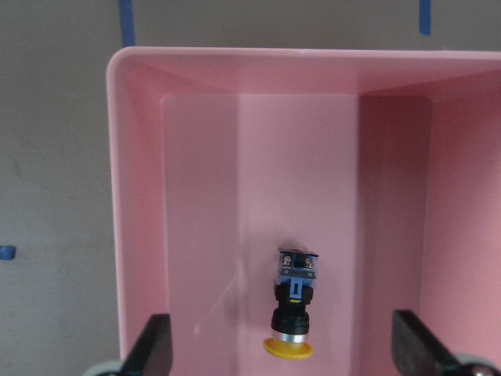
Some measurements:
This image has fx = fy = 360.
how far r the fingers from the button seen at <291, 309>
Measure in cm. Roughly is fine.

11

how far is the pink tray seen at <118, 204> off the gripper centerline, left or right? Measure in cm. Roughly is fine. Positive means right.

-8

In the direction the gripper is pointing, how far off is the pink tray seen at <118, 204>? Measure in cm. Roughly is fine.

4

In the hand cam, gripper up or down to aim squarely at the pink tray seen at <118, 204>?

up

